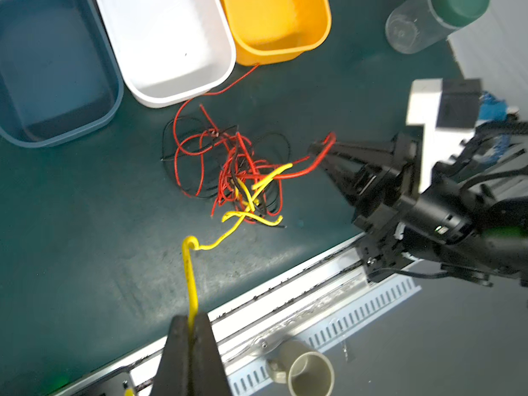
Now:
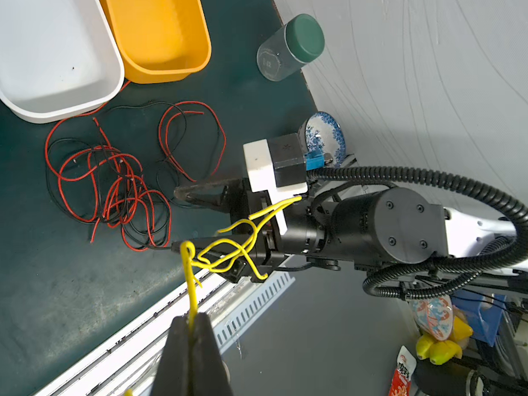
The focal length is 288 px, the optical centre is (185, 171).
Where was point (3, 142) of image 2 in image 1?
[125, 125]
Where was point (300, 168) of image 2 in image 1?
moved
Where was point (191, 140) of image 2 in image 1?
[300, 124]
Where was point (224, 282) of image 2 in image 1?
[334, 276]
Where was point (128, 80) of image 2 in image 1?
[238, 62]
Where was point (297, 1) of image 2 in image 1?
out of view
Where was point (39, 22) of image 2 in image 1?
[157, 13]
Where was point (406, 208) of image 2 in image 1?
moved
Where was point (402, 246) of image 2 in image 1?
moved
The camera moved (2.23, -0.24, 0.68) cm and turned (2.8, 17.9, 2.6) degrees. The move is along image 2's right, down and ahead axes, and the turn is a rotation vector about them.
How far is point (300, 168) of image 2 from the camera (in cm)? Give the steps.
Match in image 1: it moved, so can't triangulate
Depth ≈ 22.4 cm
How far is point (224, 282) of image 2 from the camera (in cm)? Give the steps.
Match in image 1: (334, 276)
Lens distortion: small, but non-square pixels can throw off triangulation
Depth ≈ 50.4 cm
